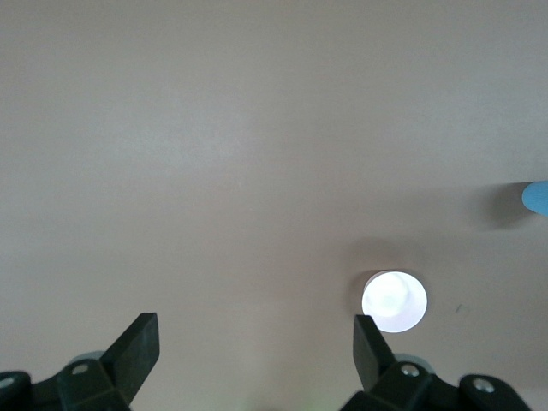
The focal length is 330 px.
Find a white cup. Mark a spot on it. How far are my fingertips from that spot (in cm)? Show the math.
Where the fingertips would meet: at (255, 334), depth ≈ 16.4 cm
White cup: at (394, 302), depth ≈ 64.6 cm
Ahead = object depth - fingertip depth = 64.6 - 16.4 = 48.2 cm
Right of the fingertips ≈ 24.0 cm
Down from the fingertips ≈ 12.0 cm
Distance = √(ahead² + right² + down²) = √(48.2² + 24.0² + 12.0²) = 55.2 cm
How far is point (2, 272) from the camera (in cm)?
69.7
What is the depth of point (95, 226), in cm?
67.0
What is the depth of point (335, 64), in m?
0.60
